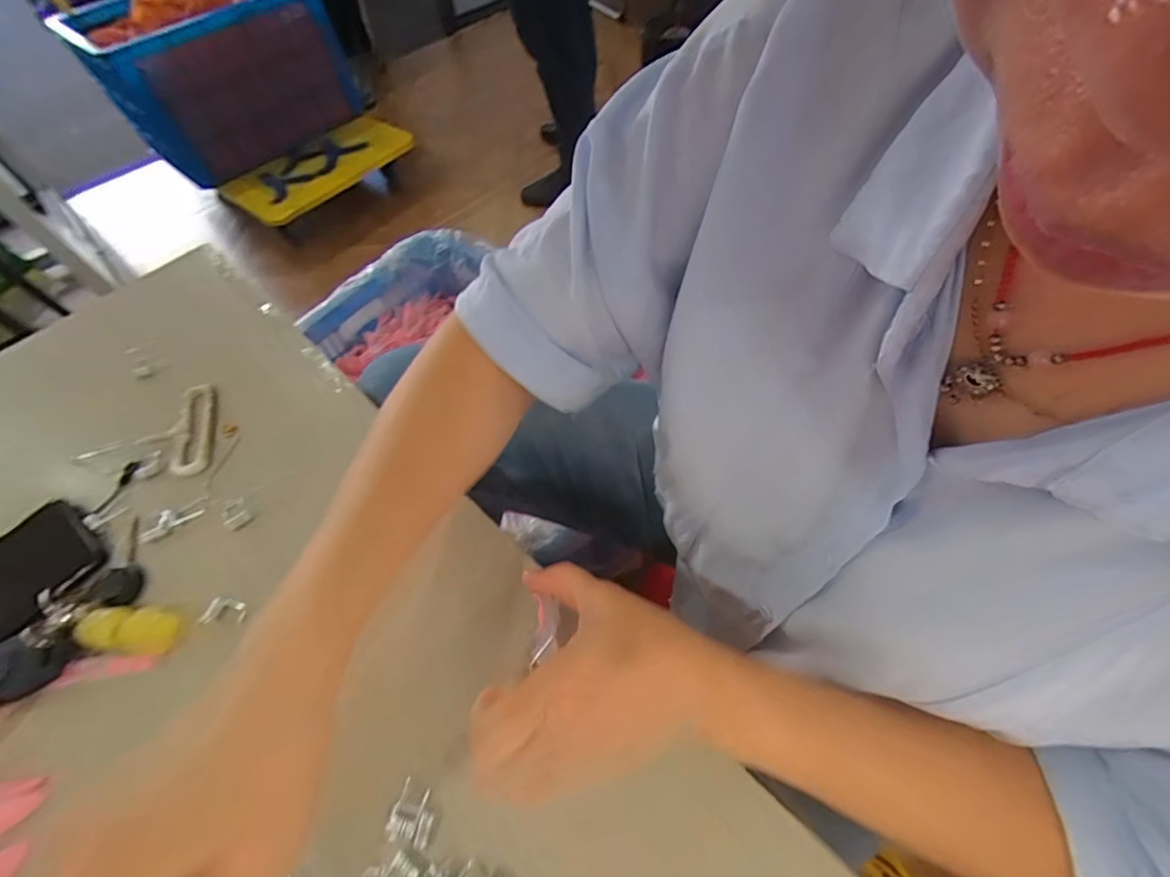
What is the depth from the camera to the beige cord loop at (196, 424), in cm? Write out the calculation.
Edge pixels: (204, 384), (187, 477)
Physical size across the view: about 7.2 cm
Size in pixels = sqrt((204 - 187)^2 + (477 - 384)^2) = 95 px
Focal length: about 510 px
Depth = focal length * physical size / size in pixels = 510 * 7.2 / 95 = 38.7 cm
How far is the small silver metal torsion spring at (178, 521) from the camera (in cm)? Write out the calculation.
Edge pixels: (139, 537), (209, 501)
Physical size across the view: about 5.4 cm
Size in pixels = sqrt((209 - 139)^2 + (537 - 501)^2) = 79 px
Depth = focal length * physical size / size in pixels = 510 * 5.4 / 79 = 34.9 cm
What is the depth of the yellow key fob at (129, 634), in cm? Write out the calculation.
Edge pixels: (72, 631), (185, 631)
Physical size across the view: about 6.7 cm
Size in pixels = 185 - 72 = 113 px
Depth = focal length * physical size / size in pixels = 510 * 6.7 / 113 = 30.2 cm
